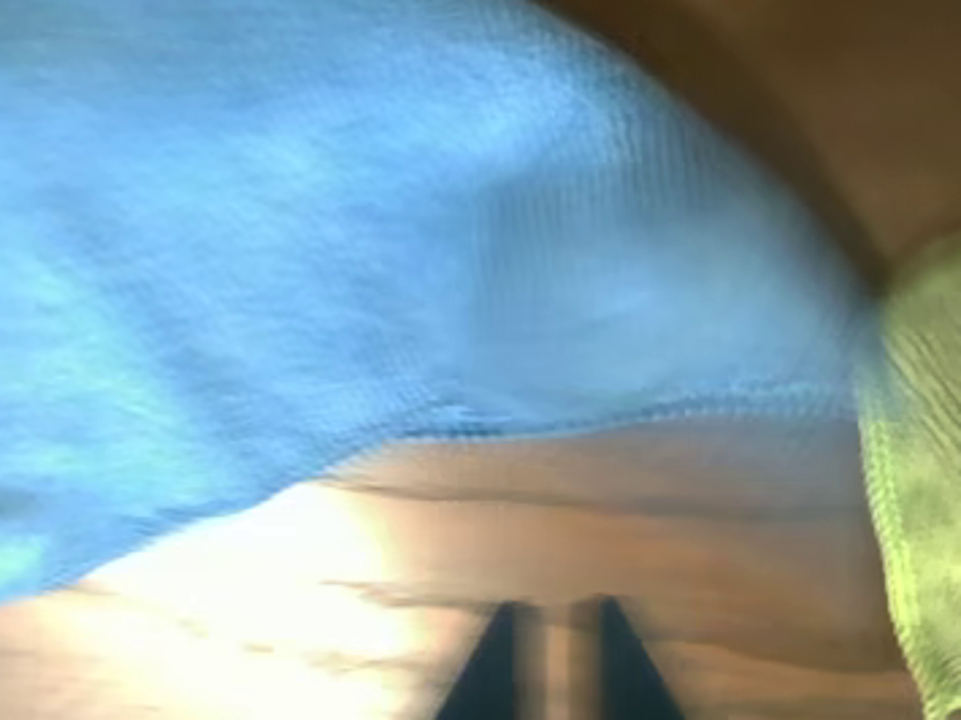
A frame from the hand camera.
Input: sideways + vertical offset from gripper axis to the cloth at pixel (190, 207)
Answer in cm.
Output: left: 6.2cm / up: 3.0cm
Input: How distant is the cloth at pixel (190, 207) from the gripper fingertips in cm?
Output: 10.2cm
